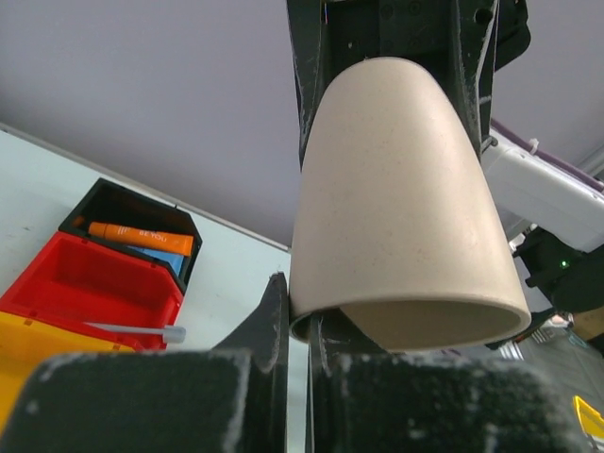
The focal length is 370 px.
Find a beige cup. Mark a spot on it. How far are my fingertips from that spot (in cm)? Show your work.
Where the fingertips would meet: at (300, 273), depth ~ 14.9 cm
Beige cup: at (399, 245), depth ~ 10.1 cm
Forward = object depth - fingertip depth = 10.1 - 14.9 = -4.8 cm
Right of the fingertips ~ 2.8 cm
Down from the fingertips ~ -1.3 cm
Straight-line distance = sqrt(forward**2 + right**2 + down**2) = sqrt((-4.8)**2 + 2.8**2 + (-1.3)**2) = 5.7 cm
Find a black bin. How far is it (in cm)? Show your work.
Location: (109, 203)
Opposite edges: (81, 200), (195, 258)
Size in the image = sqrt((195 - 81)**2 + (258 - 200)**2) = 128 px
Actual size ~ 18.2 cm
Depth = focal length * actual size / size in the image = 370 * 18.2 / 128 = 52.6 cm
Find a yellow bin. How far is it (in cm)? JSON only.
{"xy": [28, 340], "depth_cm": 38.3}
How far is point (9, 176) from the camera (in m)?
0.56
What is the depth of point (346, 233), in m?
0.11
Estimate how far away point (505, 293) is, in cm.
9.8
